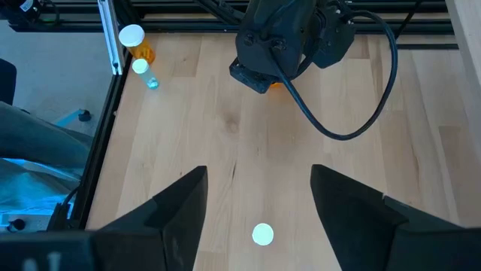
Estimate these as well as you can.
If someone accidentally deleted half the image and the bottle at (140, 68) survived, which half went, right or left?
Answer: right
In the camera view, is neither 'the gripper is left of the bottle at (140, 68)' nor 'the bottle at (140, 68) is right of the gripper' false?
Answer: no
